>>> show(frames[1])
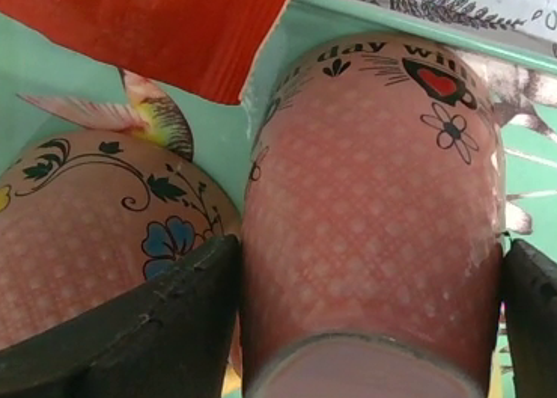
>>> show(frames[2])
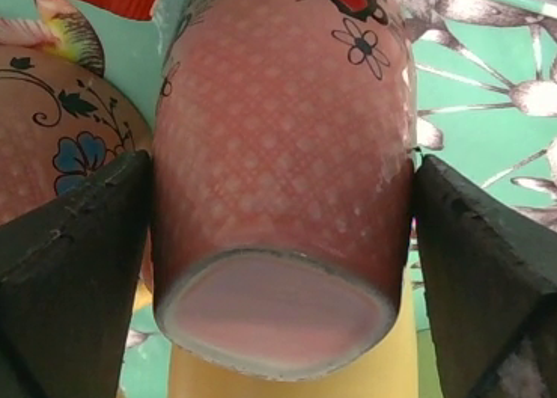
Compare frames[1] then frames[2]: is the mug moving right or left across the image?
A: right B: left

B: left

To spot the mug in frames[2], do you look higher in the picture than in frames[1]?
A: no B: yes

B: yes

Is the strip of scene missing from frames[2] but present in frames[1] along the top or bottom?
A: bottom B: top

B: top

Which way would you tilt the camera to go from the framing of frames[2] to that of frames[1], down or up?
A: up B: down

A: up

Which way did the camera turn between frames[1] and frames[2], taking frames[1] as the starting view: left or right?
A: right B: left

A: right

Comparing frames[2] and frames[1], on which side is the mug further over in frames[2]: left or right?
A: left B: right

A: left

